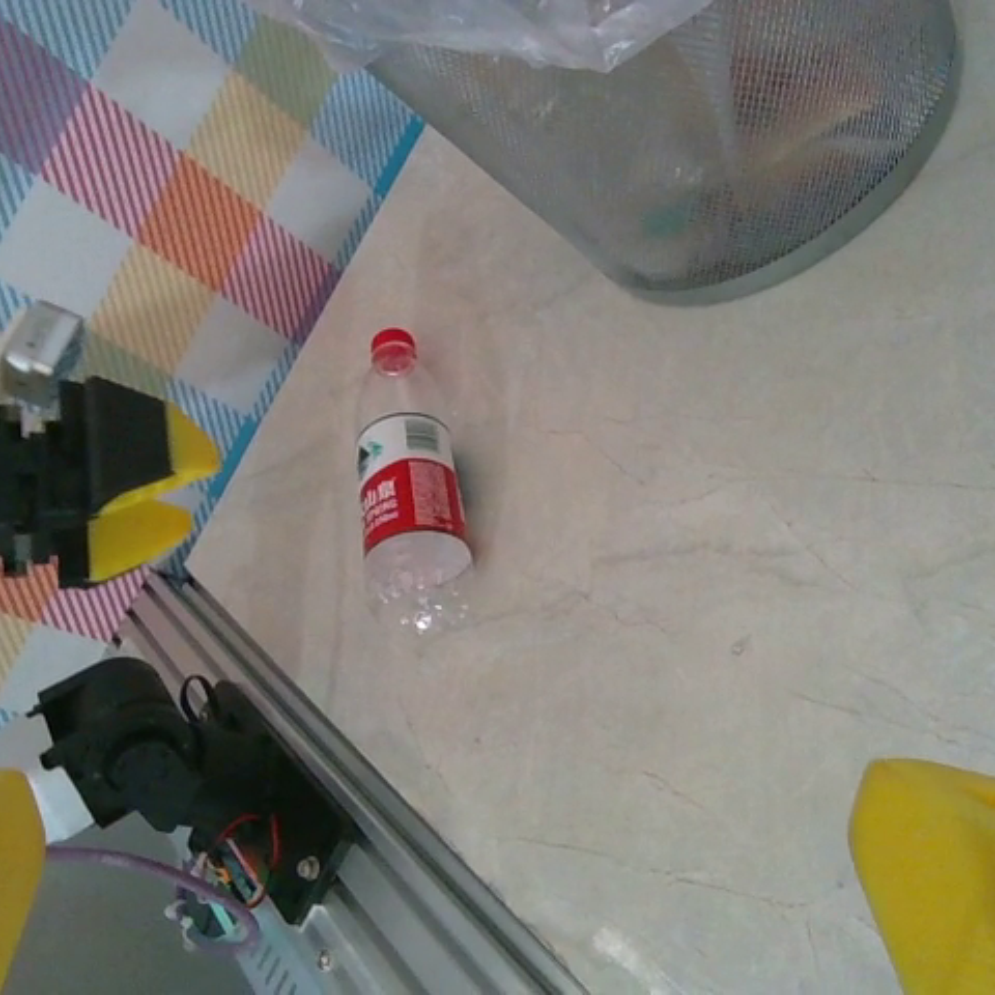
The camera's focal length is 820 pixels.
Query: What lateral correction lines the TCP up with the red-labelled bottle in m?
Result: Left: 0.012 m.
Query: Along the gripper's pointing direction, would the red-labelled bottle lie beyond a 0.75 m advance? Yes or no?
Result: No.
